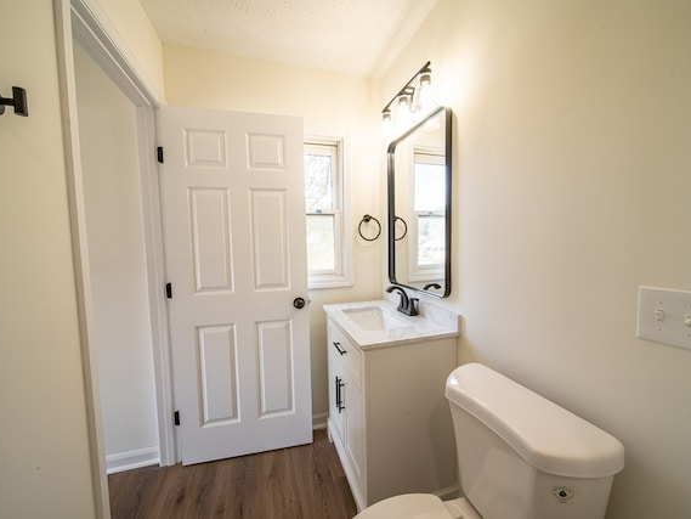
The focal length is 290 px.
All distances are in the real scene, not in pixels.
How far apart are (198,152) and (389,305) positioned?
4.79ft

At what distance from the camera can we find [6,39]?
2.08 ft

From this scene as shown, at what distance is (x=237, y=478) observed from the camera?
163 cm

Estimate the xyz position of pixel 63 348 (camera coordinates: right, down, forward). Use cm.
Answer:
(-73, 23, 78)

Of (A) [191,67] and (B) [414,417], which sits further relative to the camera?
(A) [191,67]

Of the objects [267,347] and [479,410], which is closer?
[479,410]

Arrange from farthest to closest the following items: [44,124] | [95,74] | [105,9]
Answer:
[95,74]
[105,9]
[44,124]

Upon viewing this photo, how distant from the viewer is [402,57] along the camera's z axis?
1735 millimetres

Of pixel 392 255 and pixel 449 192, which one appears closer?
pixel 449 192

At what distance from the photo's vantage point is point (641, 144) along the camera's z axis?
2.21 feet

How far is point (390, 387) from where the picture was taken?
126cm

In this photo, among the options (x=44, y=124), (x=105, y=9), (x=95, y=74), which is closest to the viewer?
(x=44, y=124)

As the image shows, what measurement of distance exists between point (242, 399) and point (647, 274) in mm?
1912

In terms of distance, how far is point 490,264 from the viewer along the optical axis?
116 centimetres

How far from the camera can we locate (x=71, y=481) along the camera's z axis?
795 millimetres

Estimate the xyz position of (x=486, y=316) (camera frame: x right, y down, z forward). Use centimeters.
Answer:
(58, 24, 119)

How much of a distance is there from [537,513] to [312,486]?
123 cm

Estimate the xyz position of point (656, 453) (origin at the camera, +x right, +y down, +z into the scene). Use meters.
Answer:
(0.75, 0.47, 0.68)

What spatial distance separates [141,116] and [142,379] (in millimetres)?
1465

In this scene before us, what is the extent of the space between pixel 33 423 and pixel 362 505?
124cm

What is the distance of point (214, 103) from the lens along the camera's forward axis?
1804mm

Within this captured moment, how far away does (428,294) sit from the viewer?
1.58 m

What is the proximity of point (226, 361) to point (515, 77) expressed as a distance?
1942 millimetres
